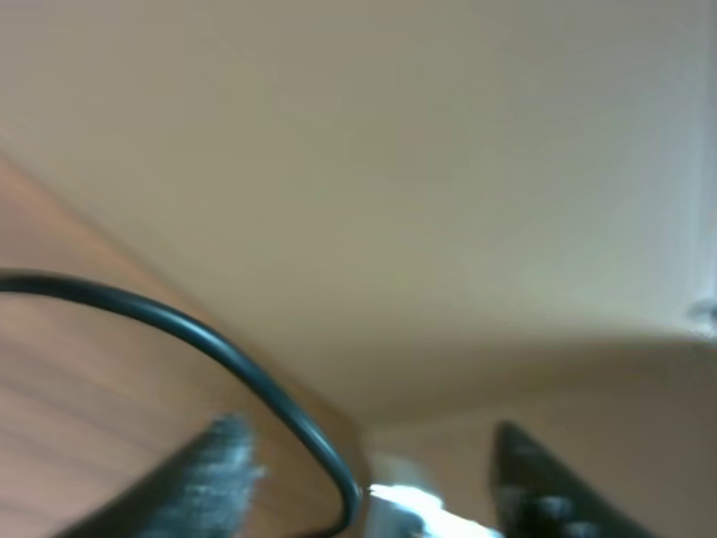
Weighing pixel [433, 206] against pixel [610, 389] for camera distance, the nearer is pixel [433, 206].
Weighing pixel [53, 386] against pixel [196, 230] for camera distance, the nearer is pixel [53, 386].
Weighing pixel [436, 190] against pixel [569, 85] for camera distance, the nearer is pixel [569, 85].
